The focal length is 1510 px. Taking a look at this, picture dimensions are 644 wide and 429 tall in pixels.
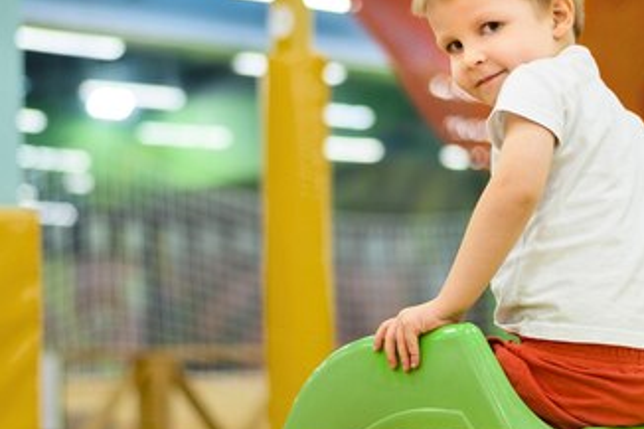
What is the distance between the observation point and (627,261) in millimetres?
1608

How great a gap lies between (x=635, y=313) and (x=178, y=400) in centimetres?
708

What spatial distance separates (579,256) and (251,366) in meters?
8.39

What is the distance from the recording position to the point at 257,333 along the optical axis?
10797 mm

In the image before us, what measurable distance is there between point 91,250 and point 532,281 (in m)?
8.43

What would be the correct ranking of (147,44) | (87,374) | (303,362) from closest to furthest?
1. (303,362)
2. (87,374)
3. (147,44)

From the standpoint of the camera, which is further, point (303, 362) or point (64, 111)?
point (64, 111)

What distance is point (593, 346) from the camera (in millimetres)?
1590

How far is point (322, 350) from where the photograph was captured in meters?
3.45

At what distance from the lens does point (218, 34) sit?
36.4ft

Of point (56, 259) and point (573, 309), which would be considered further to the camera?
point (56, 259)

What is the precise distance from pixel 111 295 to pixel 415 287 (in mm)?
2705

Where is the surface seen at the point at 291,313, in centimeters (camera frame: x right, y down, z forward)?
(-7, 22, 345)

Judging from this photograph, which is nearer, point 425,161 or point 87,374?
point 87,374

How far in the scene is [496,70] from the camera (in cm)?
170

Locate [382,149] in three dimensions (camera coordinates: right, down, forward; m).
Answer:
(0.55, -0.59, 13.65)

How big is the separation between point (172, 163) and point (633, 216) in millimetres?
10355

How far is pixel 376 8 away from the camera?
13.0 ft

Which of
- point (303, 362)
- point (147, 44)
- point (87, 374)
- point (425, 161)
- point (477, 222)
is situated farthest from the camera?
point (425, 161)

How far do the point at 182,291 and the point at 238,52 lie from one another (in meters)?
2.13

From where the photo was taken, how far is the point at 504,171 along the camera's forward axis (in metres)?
1.57

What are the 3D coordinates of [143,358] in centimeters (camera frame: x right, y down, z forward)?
(-67, 54, 567)

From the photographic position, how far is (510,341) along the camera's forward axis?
1.70m
